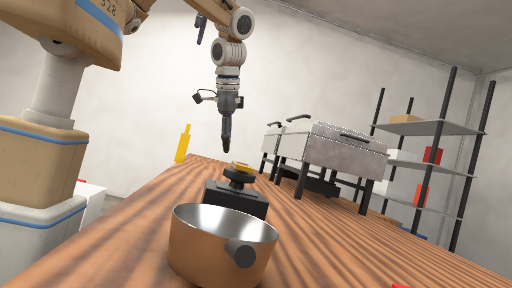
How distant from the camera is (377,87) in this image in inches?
163.55

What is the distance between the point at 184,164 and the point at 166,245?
139.8cm

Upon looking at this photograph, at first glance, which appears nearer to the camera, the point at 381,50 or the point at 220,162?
the point at 220,162

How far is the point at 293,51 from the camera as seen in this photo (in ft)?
12.921

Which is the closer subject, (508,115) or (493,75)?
(508,115)

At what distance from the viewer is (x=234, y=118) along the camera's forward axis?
150.40 inches

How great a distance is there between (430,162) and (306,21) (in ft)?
8.168

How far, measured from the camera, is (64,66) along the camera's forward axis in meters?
0.796

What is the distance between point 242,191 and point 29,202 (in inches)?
22.17

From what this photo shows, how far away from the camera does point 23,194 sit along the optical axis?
0.743 meters

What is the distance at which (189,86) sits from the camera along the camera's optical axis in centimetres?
371.7

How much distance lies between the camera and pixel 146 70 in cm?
362.6

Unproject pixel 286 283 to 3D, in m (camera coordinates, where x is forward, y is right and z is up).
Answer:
(0.482, 0.052, -0.238)

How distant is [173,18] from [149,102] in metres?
1.134

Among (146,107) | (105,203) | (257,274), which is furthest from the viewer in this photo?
(146,107)

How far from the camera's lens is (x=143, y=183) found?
11.953 ft

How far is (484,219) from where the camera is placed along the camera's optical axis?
388.6 cm

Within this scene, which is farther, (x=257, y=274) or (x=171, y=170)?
(x=171, y=170)

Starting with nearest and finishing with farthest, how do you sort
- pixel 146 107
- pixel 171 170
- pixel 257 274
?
pixel 257 274 < pixel 171 170 < pixel 146 107

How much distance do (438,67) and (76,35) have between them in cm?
493.1

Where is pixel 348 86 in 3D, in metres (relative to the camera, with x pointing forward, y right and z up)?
(4.080, 1.333, 0.829)

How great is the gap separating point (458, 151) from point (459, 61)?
135.0 centimetres

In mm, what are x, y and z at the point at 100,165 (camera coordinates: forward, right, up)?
(3556, -1953, -270)
